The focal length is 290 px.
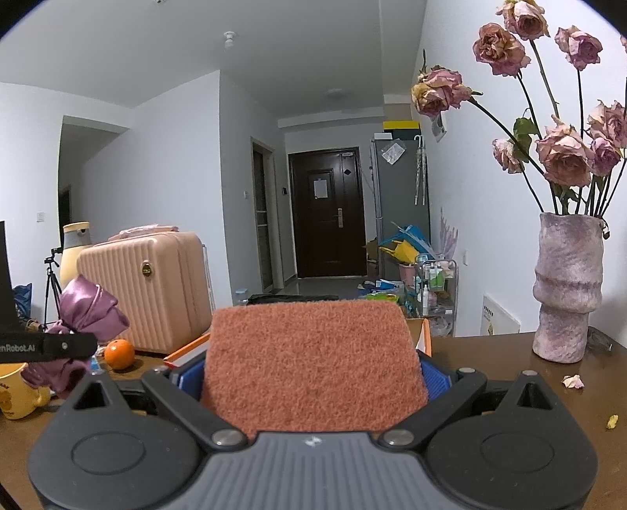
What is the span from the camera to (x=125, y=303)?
49.5cm

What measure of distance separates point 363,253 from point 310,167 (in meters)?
1.68

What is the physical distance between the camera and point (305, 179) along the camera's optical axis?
15.335 ft

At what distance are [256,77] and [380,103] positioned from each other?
1.95 m

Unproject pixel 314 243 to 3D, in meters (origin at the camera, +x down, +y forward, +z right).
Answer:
(-0.673, 4.894, -0.003)

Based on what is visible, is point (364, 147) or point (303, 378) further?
point (364, 147)

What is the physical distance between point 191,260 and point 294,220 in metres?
4.45

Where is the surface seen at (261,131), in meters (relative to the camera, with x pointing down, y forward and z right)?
(-2.095, 3.604, -0.732)

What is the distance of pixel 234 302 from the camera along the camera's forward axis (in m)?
2.93

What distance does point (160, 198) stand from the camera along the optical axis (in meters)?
2.78

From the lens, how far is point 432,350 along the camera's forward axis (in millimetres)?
478

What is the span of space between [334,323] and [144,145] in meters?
3.62

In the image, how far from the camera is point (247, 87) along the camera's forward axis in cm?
294.8

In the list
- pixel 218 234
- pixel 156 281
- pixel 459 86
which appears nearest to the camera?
pixel 459 86

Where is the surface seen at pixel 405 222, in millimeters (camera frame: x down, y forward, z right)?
(-616, 2820, 919)

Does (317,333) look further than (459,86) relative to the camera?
No

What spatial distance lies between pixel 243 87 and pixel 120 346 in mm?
3548

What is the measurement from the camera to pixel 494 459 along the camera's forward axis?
4.2cm

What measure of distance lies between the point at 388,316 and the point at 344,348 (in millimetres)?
28

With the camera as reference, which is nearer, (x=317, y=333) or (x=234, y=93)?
(x=317, y=333)

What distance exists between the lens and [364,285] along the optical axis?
10.626 feet

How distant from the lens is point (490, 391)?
77mm

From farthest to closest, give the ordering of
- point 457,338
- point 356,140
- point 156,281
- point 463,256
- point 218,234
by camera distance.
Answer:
1. point 356,140
2. point 218,234
3. point 463,256
4. point 457,338
5. point 156,281
